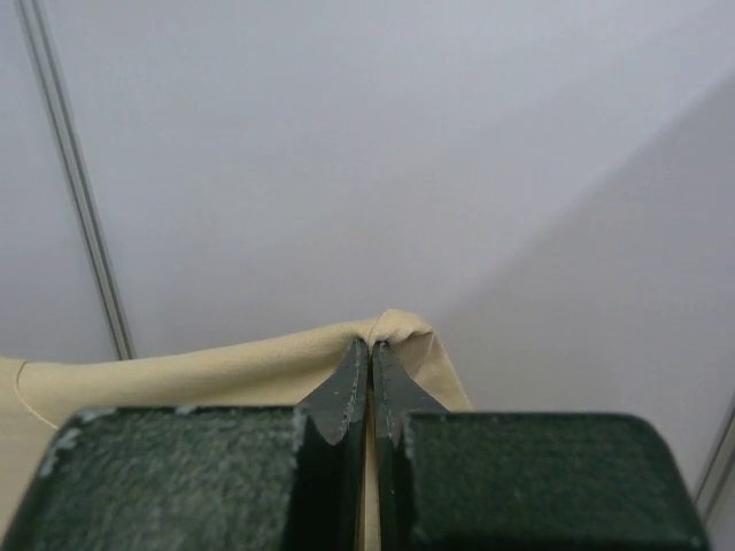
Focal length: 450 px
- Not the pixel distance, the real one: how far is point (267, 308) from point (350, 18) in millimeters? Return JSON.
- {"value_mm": 589}
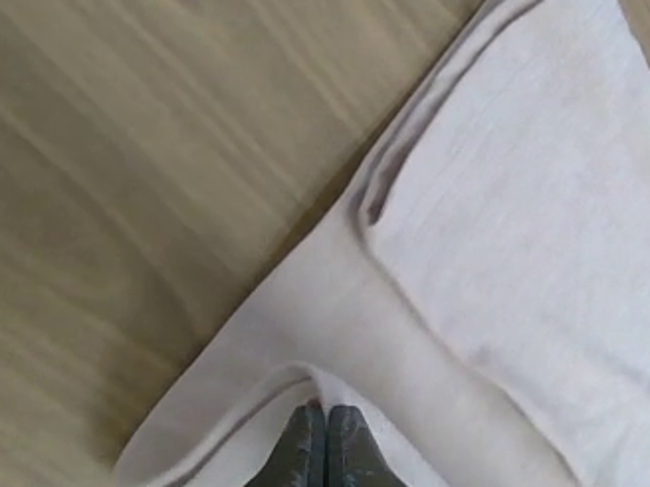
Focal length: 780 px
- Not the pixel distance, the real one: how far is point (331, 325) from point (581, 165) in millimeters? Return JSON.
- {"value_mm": 112}
